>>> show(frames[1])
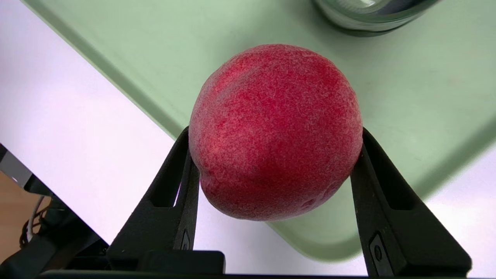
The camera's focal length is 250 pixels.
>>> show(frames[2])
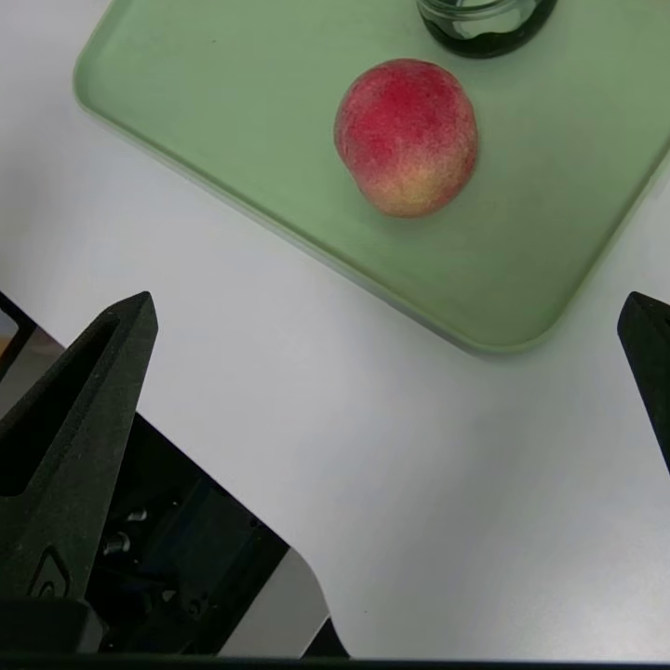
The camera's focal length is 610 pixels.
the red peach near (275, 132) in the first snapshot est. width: 2.5 inches
